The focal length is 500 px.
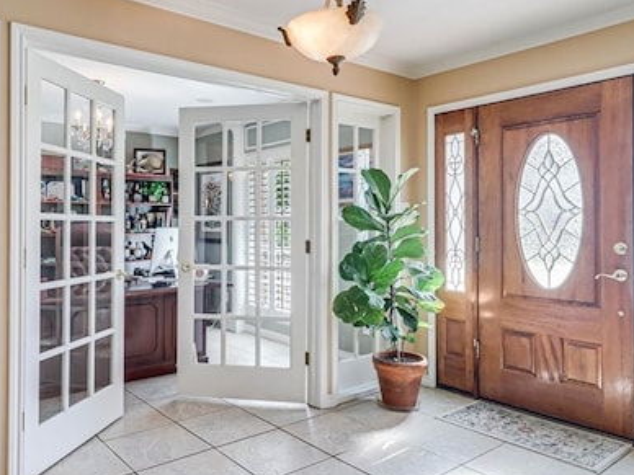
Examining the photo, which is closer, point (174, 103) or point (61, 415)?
point (61, 415)

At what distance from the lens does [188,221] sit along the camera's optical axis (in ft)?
11.2

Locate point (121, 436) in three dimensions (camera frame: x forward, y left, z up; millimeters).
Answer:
(2774, 1144, -1164)

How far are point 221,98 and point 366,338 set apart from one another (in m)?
2.56

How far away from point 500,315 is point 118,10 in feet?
9.98

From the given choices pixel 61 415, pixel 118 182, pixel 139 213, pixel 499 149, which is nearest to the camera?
pixel 61 415

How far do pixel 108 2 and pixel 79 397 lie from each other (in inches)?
83.0

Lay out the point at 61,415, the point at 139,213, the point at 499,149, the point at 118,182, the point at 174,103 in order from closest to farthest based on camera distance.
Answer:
the point at 61,415, the point at 118,182, the point at 499,149, the point at 174,103, the point at 139,213

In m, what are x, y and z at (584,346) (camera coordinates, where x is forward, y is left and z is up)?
(3.19, -1.60, -0.67)

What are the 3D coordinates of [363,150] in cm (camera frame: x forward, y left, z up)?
(382, -33, 65)

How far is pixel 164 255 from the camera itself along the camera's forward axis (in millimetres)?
4315

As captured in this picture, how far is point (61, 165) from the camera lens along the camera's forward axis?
243 cm

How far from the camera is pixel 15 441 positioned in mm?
2087

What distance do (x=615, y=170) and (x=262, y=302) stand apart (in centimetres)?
227

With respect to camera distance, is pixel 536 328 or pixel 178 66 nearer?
pixel 178 66

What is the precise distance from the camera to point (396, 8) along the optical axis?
2.92 metres

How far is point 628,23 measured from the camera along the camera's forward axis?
3035mm

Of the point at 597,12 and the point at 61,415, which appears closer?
the point at 61,415

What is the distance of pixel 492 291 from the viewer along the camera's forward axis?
361cm

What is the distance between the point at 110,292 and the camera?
2.90 metres

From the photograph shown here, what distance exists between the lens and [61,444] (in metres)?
2.45

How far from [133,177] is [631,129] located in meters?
4.53

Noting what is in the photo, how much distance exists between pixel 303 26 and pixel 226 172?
154cm
